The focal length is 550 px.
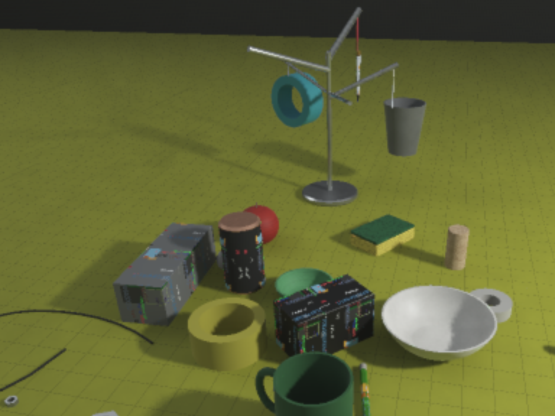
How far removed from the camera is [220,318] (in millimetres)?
798

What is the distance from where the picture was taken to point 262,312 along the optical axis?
76.4cm

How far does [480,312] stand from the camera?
2.468 feet

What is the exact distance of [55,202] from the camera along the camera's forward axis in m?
1.288

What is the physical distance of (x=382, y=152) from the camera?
4.962ft

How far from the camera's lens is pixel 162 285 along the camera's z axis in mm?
806

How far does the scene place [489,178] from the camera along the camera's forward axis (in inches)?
51.35

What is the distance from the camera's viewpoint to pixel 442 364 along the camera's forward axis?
70.6 cm

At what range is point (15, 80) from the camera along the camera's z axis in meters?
2.570
